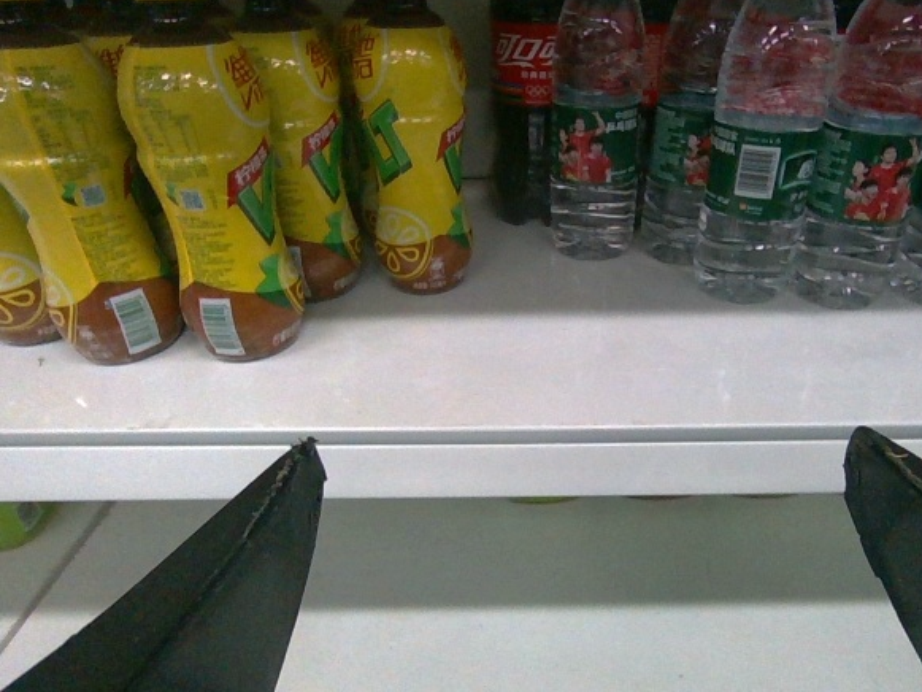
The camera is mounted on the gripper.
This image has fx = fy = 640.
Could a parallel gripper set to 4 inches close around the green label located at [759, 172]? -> yes
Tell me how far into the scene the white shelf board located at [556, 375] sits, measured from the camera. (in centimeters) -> Approximately 35.9 centimeters.
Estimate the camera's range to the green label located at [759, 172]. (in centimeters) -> Close to 37.8 centimeters.
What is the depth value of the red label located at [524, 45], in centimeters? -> Maybe 46.3 centimeters.
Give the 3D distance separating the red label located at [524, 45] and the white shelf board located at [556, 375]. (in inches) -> Straight line: 10.1 inches.
